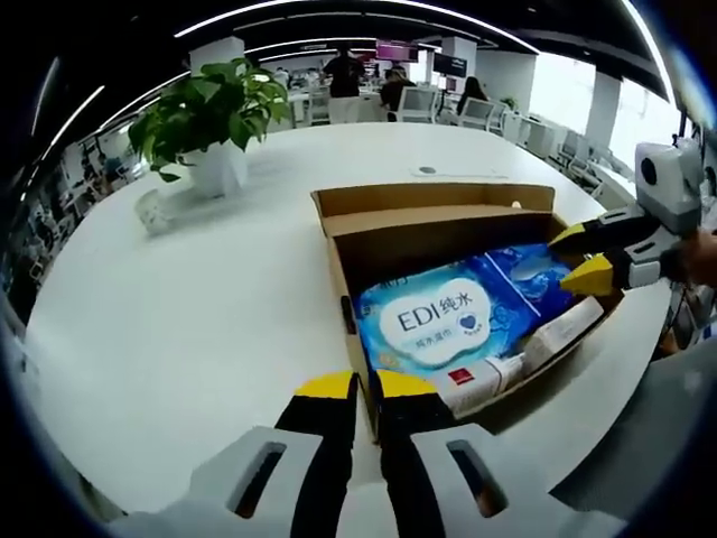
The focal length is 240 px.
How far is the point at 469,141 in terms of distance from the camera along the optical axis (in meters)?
0.764

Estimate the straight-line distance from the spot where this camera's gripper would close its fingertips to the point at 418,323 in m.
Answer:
0.089

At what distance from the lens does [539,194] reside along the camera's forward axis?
26.3cm

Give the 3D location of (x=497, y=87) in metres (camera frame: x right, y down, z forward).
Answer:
(3.302, -4.480, 3.962)

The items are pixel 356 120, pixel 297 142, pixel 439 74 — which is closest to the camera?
pixel 297 142

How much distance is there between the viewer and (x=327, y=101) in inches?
92.25

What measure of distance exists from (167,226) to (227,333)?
0.356m

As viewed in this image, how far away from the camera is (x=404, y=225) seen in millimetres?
202

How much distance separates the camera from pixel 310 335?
22.5 cm

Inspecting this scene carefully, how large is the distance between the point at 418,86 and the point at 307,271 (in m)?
2.709

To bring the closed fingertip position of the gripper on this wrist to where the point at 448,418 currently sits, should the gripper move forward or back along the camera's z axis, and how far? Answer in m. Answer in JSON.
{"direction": "back", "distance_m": 0.062}

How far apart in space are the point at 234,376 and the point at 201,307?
11.0 centimetres

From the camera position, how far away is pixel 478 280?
8.81 inches

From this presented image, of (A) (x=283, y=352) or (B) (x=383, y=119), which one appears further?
(B) (x=383, y=119)

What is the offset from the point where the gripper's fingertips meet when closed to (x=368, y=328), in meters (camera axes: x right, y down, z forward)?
(0.004, 0.003, 0.074)

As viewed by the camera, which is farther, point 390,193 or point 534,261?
point 390,193

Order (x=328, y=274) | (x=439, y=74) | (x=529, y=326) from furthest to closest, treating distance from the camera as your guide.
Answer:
(x=439, y=74) > (x=328, y=274) > (x=529, y=326)

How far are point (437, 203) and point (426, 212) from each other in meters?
0.053

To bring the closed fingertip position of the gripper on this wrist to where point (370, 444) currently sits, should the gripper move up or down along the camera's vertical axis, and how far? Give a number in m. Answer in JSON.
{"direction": "down", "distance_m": 0.093}

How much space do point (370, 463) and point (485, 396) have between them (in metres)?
0.104

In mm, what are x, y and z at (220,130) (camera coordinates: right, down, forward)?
(-266, -249, 319)

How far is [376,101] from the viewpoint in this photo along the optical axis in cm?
240.7

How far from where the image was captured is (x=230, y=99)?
29.4cm

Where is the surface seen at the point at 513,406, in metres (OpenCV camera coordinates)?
(0.140, 0.132, 0.164)

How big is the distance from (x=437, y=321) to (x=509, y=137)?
4.535 metres

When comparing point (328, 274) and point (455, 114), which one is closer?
point (328, 274)

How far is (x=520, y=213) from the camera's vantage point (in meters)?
0.228
